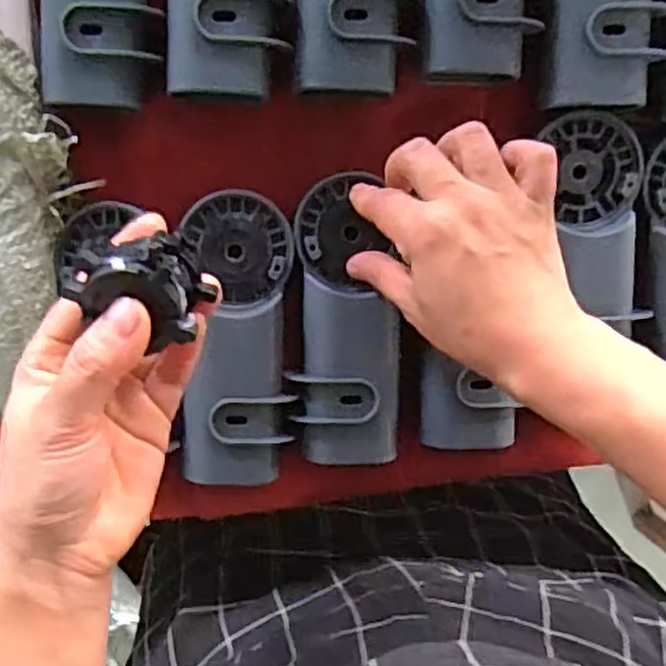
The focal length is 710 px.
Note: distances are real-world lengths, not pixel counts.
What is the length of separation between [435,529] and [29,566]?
318 millimetres

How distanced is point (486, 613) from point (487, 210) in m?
0.19

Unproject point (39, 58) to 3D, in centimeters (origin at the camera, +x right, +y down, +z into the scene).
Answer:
(-16.0, -14.9, 37.2)

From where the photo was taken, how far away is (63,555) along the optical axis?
26.2cm

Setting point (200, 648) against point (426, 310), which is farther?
point (200, 648)

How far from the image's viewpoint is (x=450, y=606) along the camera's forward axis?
362 millimetres

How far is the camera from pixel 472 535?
1.671ft

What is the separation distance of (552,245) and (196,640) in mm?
303

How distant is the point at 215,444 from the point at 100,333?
0.512ft

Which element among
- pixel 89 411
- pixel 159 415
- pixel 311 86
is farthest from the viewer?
pixel 311 86

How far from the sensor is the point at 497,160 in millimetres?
342

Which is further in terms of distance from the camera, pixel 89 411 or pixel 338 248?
pixel 338 248

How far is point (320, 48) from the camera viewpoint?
1.217 feet

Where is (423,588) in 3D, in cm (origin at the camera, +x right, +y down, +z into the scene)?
(4.7, 13.5, 38.4)

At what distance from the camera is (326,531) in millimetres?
509

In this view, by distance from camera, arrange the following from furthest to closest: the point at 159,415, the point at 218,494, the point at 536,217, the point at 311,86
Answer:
the point at 218,494 → the point at 311,86 → the point at 536,217 → the point at 159,415

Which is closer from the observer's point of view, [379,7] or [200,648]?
[379,7]

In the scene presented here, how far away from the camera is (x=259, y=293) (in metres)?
0.40

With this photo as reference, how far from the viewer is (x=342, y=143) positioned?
414 mm

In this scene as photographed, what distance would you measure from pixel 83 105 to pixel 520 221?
0.23m

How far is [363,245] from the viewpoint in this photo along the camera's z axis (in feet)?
1.36

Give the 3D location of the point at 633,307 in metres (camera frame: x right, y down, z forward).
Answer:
(0.169, -0.014, 0.424)

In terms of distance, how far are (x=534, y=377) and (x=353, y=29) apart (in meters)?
0.20
